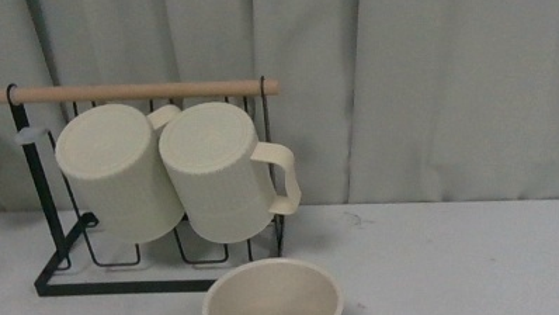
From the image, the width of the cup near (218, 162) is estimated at 3.5 inches.
